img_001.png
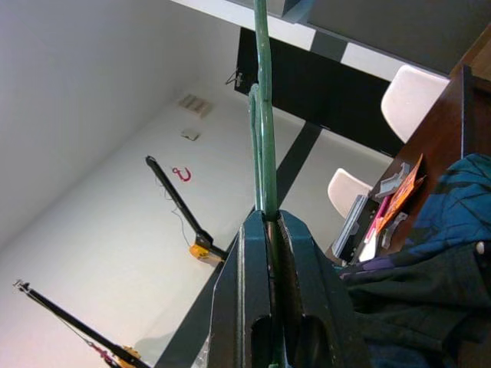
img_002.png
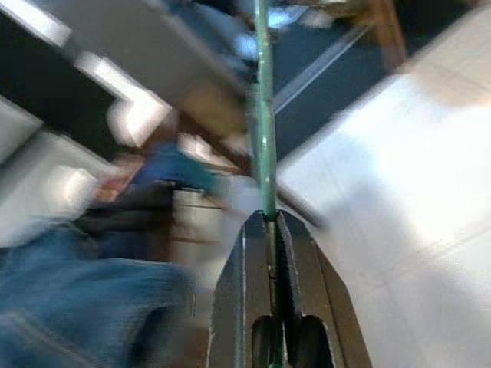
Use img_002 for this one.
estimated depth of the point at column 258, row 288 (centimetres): 7.0
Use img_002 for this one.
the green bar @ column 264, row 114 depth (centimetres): 11.5
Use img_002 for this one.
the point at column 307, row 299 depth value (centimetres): 6.8
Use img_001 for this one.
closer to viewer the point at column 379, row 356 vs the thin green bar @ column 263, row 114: thin green bar @ column 263, row 114
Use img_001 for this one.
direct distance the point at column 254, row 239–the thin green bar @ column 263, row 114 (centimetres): 4.9
